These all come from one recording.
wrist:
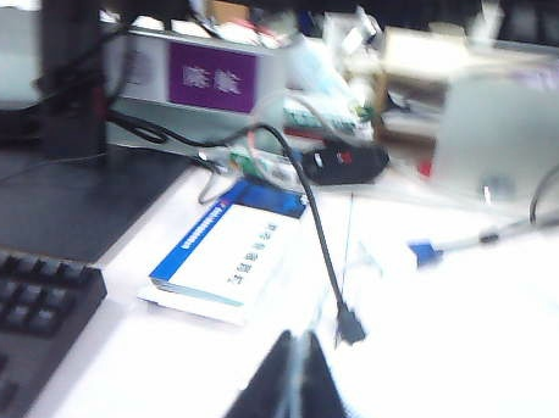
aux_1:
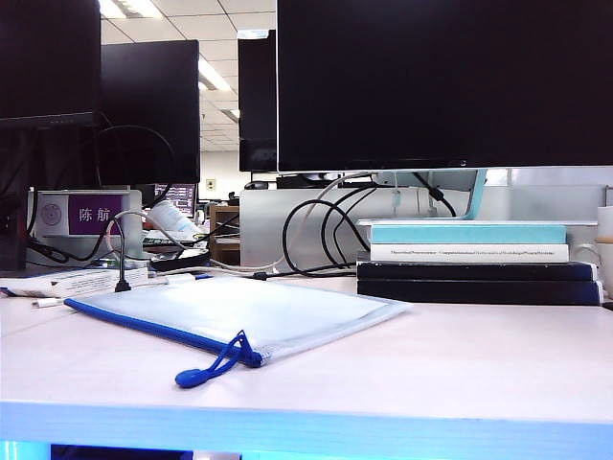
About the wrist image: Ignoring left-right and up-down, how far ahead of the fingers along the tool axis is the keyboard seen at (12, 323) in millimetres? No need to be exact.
216 millimetres from the fingertips.

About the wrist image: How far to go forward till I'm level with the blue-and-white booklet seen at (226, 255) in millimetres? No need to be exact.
Close to 327 millimetres.

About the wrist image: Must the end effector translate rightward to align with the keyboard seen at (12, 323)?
Nope.

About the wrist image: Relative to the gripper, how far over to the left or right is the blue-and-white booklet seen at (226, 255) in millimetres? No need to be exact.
111 millimetres left, roughly.

